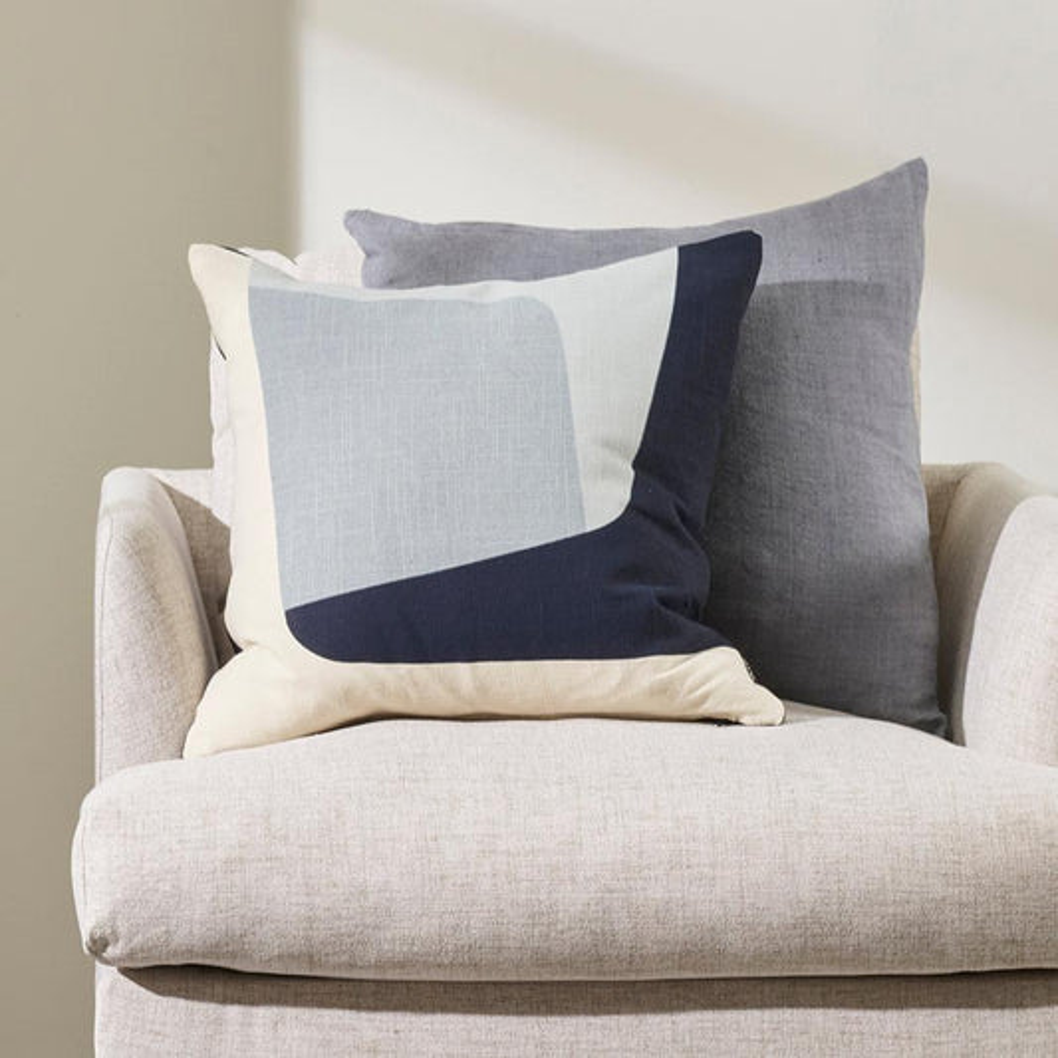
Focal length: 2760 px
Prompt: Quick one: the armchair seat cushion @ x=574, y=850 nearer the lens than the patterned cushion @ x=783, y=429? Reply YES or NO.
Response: YES

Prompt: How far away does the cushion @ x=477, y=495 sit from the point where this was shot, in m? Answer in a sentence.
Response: The cushion @ x=477, y=495 is at a depth of 2.357 metres.

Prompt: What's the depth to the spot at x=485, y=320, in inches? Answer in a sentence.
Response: Relative to the camera, the spot at x=485, y=320 sits at a depth of 96.0 inches.

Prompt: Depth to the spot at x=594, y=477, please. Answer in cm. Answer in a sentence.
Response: From where the picture was taken, the spot at x=594, y=477 is about 239.2 centimetres away.

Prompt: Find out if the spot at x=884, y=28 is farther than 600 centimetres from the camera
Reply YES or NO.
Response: NO

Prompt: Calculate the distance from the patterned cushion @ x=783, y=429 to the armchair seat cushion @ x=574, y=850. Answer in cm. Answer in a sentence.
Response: In the real scene, the patterned cushion @ x=783, y=429 and the armchair seat cushion @ x=574, y=850 are separated by 62.9 centimetres, point to point.

